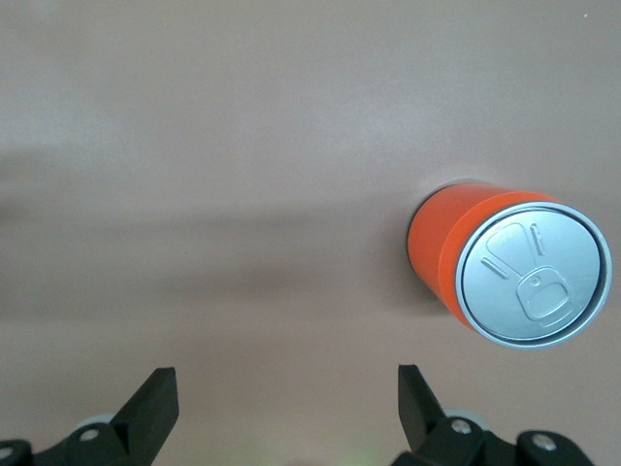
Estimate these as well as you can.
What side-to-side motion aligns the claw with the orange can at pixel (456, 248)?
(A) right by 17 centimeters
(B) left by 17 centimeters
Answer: (A)
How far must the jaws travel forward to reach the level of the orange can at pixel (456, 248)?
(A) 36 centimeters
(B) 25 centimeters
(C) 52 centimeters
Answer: (B)
